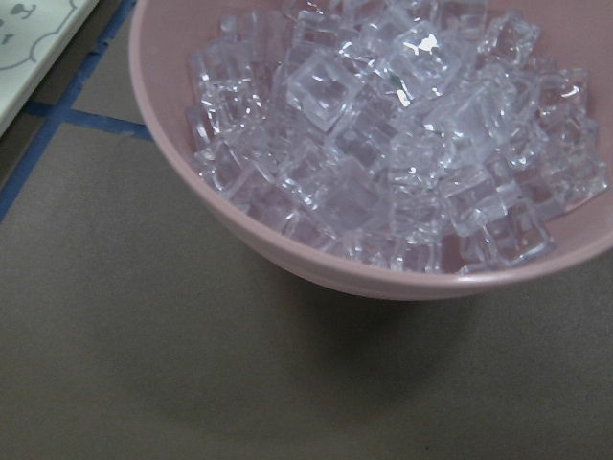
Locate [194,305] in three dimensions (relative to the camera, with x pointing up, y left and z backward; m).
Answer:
(-0.035, 0.053, -0.212)

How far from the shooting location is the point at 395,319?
0.21 m

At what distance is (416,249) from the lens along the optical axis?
0.17 m

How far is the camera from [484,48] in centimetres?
21.4

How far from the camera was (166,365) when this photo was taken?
0.20m

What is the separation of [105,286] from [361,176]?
0.13m

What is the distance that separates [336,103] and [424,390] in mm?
134

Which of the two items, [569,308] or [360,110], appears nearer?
[360,110]

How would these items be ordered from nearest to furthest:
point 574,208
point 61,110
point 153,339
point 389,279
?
point 389,279 < point 574,208 < point 153,339 < point 61,110

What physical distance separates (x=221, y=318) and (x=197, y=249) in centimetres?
3.8

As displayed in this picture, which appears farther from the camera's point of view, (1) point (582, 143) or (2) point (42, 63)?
(2) point (42, 63)

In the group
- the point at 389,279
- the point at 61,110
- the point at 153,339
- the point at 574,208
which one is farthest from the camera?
the point at 61,110

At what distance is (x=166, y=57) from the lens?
175 mm

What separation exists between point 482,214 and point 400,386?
0.09m

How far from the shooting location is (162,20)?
17.5 centimetres

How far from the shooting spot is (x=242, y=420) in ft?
0.63

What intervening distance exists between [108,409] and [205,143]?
12.1 centimetres

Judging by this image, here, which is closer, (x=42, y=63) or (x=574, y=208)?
(x=574, y=208)

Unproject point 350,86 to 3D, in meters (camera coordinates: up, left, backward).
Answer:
(0.065, -0.019, -0.198)

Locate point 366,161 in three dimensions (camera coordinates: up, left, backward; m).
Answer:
(0.030, -0.025, -0.185)

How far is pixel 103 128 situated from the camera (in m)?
0.25

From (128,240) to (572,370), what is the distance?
0.732ft

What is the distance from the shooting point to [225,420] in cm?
19.1
